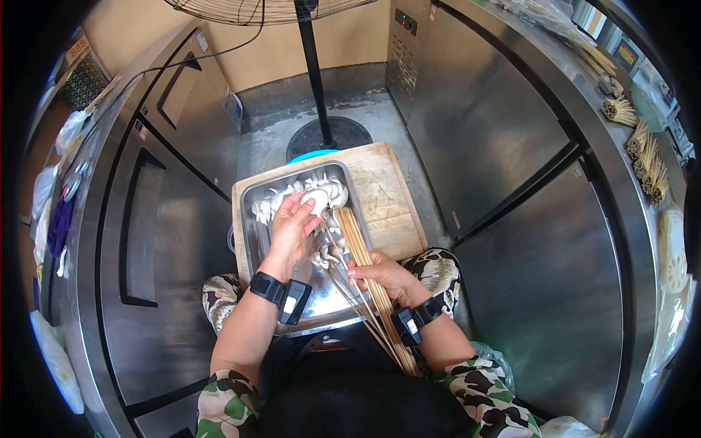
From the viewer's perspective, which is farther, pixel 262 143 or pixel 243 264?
pixel 262 143

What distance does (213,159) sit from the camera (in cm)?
63.7

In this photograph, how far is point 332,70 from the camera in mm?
968

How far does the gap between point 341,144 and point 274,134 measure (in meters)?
0.40

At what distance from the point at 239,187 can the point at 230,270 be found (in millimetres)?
253

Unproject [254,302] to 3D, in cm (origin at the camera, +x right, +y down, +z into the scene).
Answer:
(-15.2, 11.4, 28.7)

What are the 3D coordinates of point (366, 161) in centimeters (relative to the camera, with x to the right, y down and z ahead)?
(1.8, -17.5, 61.4)

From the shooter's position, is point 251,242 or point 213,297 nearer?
point 213,297

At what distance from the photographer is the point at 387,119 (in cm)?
116.7

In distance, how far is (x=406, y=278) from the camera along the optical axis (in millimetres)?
370

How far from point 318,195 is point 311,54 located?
0.49 m

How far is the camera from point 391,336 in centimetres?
36.3

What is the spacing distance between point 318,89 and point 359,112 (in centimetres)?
52.2

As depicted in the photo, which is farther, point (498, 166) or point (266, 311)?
point (498, 166)

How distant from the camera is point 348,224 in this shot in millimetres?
406

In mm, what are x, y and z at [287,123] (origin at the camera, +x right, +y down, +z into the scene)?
(-410, -568, 1132)

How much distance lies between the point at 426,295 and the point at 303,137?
3.178ft

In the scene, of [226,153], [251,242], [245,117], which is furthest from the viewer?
[245,117]

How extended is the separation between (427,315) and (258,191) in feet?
1.68

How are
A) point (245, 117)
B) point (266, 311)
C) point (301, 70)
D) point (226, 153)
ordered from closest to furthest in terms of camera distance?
point (266, 311), point (226, 153), point (301, 70), point (245, 117)

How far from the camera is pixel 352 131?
42.14 inches

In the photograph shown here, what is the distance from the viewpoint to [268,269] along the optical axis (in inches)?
12.56

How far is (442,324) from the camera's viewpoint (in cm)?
34.1
